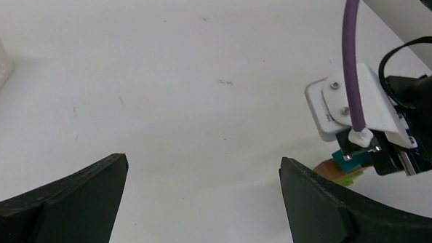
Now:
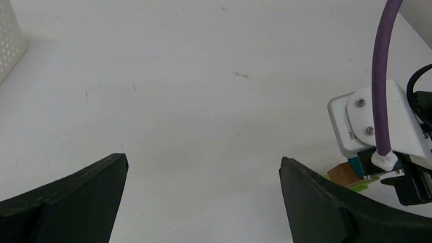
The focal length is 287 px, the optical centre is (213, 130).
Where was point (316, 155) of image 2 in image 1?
[303, 155]
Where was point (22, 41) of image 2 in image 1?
[8, 62]
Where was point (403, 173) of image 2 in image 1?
moved
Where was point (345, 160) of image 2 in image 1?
[330, 156]
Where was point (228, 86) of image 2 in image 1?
[212, 94]
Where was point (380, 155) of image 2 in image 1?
moved
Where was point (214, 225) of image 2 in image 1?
[206, 229]
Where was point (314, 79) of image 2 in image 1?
[297, 82]
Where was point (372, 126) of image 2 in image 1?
moved
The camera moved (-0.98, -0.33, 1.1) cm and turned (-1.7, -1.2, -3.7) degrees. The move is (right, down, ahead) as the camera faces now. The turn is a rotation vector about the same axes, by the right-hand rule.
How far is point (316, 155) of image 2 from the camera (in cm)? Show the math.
Same point in image 1: (303, 155)
Lens distortion: small
With the camera's turn undone = (303, 155) rotated by (1.7, 1.2, 3.7) degrees = (308, 153)
Shift in x = 308 − 316 = -8 px, too small to triangulate
Depth ≈ 43.1 cm
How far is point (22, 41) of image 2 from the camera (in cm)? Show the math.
Same point in image 1: (8, 62)
Lens distortion: small
With the camera's turn undone = (8, 62) rotated by (1.7, 1.2, 3.7) degrees = (20, 41)
Shift in x = 20 − 22 = -2 px, too small to triangulate
Depth ≈ 37.1 cm
